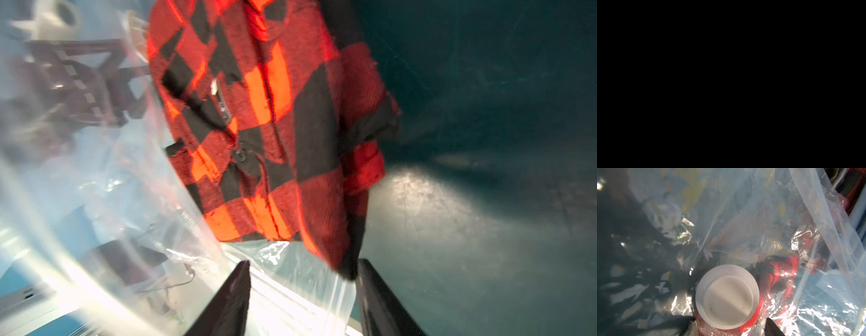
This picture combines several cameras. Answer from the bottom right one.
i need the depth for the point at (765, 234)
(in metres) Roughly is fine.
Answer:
Close to 0.11 metres.
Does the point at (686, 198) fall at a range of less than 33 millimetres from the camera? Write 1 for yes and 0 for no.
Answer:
0
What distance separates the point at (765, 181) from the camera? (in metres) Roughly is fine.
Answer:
It's 0.10 metres away.
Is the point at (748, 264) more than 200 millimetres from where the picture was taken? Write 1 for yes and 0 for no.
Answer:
0
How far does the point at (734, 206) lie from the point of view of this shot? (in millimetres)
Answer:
Estimated at 86 millimetres.
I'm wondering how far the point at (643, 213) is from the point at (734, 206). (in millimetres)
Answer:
About 61 millimetres.
